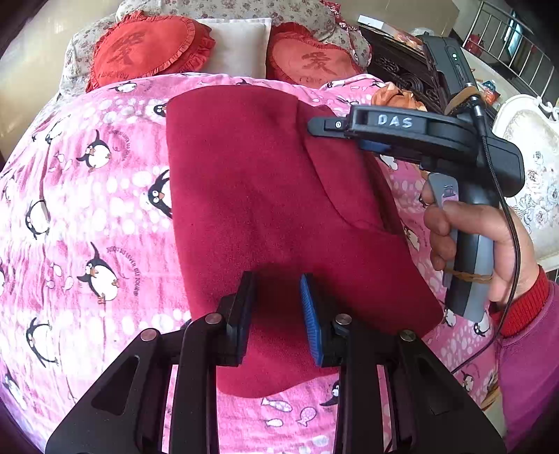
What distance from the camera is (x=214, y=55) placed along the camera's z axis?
44.7 centimetres

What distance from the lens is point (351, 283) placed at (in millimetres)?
131

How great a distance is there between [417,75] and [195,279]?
3.985 ft

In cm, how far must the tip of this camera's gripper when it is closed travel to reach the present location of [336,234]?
5.4

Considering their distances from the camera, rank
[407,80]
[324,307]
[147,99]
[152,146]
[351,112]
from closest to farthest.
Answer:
[324,307]
[351,112]
[152,146]
[147,99]
[407,80]

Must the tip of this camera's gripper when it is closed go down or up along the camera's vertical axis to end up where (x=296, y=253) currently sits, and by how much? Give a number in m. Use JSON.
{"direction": "up", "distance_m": 0.019}

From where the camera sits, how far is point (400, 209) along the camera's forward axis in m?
0.280

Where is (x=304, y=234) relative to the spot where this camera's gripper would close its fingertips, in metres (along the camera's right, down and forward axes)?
(0.019, -0.031, 0.011)

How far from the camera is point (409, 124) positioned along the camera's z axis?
0.093m

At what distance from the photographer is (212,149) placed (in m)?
0.150

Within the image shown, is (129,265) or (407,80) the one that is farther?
(407,80)

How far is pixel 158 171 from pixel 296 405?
242mm

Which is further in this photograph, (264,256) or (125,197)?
(125,197)

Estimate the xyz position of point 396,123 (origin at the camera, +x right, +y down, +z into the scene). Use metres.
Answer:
(0.068, -0.060, 0.098)

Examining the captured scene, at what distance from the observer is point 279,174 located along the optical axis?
151mm

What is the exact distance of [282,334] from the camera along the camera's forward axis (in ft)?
0.379

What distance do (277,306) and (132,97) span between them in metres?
0.311

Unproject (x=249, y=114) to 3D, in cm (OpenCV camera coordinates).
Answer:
(-2.3, -9.6, 16.1)

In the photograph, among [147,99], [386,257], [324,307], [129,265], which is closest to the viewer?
[324,307]

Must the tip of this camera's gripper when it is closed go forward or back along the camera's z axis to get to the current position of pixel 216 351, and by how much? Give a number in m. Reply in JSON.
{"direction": "back", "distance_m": 0.065}

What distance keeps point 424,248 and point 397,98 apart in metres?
0.341

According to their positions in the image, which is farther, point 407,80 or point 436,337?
point 407,80

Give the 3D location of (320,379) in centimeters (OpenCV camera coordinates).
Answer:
(3.7, 12.5, 14.3)

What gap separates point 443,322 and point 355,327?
10.16 inches

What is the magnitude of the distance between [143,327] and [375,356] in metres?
0.175

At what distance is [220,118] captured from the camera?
6.17 inches

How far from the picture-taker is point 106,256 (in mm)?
157
